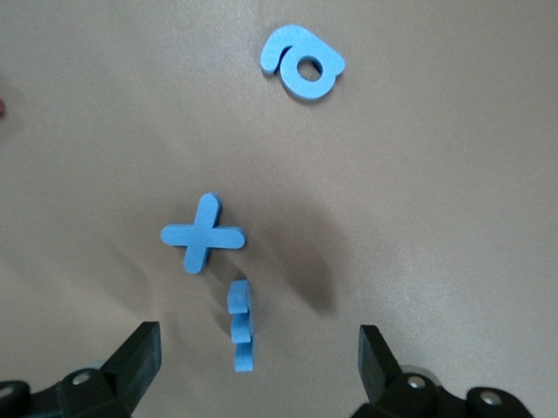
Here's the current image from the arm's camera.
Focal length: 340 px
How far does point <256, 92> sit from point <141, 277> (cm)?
10.4 centimetres
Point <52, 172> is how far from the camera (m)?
0.155 metres
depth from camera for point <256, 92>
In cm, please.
15.1 centimetres
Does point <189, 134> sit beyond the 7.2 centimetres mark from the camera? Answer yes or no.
Yes
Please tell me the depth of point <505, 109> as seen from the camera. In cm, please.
15.6 centimetres
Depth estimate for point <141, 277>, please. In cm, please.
16.5 centimetres
